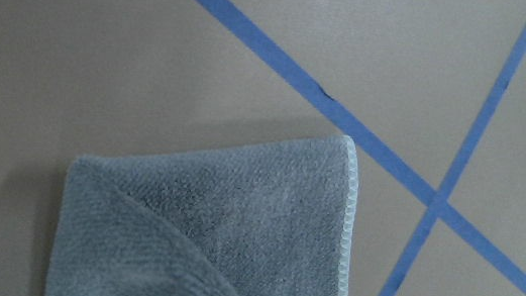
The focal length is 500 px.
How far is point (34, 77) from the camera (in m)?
0.198
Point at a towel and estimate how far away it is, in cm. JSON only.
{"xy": [213, 250], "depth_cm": 20.9}
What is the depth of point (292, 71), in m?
0.245
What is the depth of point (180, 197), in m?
0.205
